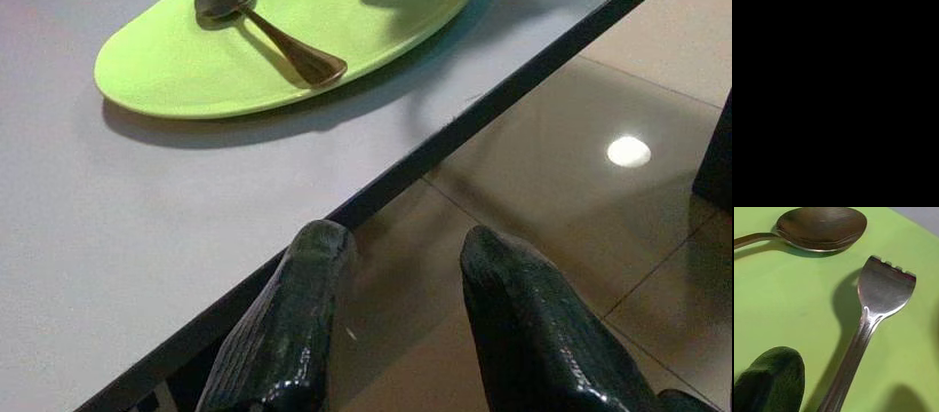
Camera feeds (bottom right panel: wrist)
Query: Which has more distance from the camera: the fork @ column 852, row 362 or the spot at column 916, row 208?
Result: The spot at column 916, row 208.
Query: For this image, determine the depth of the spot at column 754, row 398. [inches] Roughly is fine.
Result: 3 inches.
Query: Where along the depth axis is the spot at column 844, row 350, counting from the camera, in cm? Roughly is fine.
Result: 12 centimeters.
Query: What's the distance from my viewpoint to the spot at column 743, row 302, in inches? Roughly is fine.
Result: 5 inches.
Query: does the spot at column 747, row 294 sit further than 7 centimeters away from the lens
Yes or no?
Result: Yes.
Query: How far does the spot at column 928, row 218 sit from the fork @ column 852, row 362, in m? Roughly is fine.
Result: 0.15 meters.
